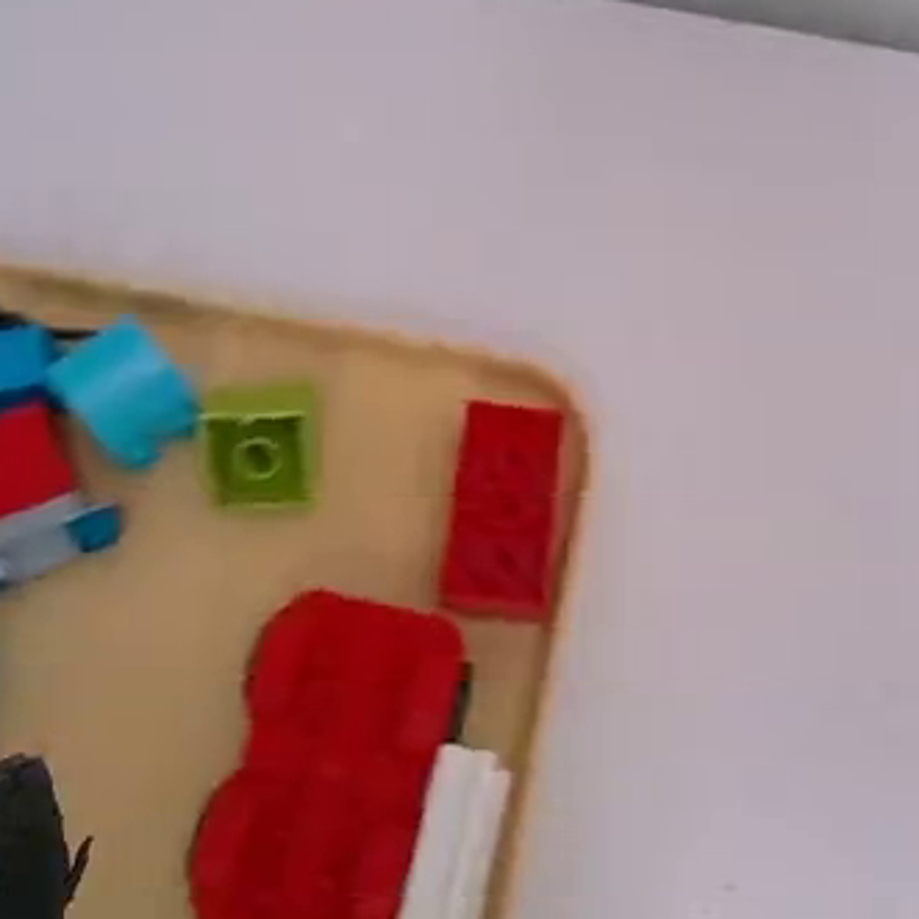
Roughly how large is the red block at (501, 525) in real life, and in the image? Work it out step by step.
Physical size: about 6.6 cm
Edge pixels: (493, 616), (512, 405)
Size in the image = sqrt((512 - 493)^2 + (616 - 405)^2) = 212 px
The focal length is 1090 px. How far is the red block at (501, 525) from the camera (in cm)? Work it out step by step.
Distance from the camera = focal length * physical size / size in the image = 1090 * 6.6 / 212 = 33.9 cm
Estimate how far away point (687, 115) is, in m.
0.426
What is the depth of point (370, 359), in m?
0.371
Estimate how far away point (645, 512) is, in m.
0.358
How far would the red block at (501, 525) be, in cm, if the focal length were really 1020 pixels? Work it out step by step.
Distance from the camera = focal length * physical size / size in the image = 1020 * 6.6 / 212 = 31.8 cm
